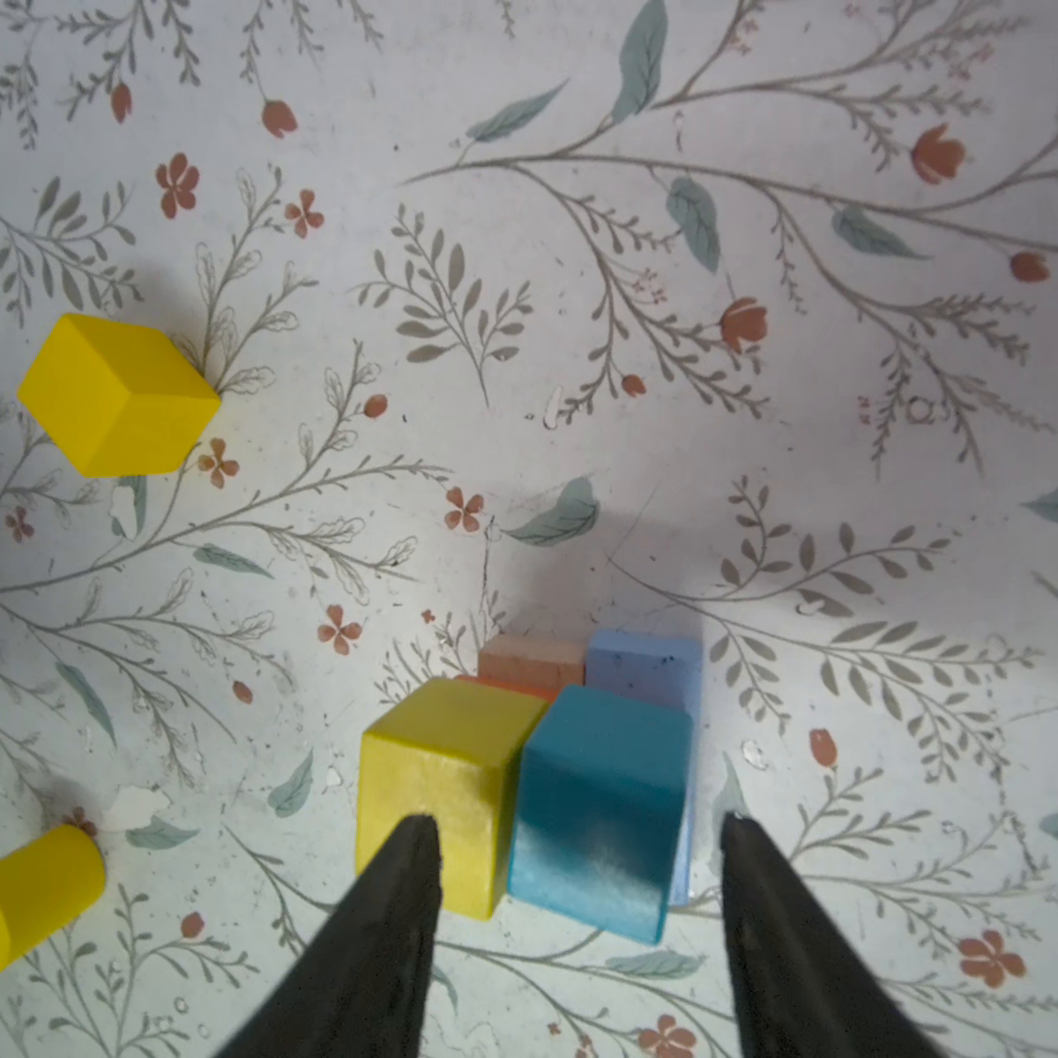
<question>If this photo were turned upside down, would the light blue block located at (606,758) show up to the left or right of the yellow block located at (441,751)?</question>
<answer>left</answer>
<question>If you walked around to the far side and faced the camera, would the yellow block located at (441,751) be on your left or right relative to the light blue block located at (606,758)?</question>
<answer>right</answer>
